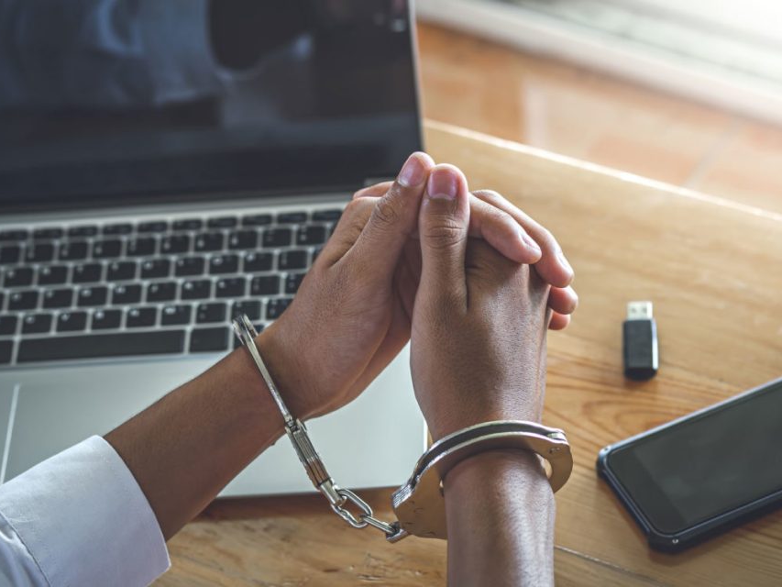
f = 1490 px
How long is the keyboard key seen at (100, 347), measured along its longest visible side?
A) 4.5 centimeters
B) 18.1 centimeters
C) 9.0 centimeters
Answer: C
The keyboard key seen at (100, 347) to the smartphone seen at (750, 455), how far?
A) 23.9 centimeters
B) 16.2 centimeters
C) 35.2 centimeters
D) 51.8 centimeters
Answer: C
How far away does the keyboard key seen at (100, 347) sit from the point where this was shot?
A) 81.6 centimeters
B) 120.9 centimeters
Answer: A
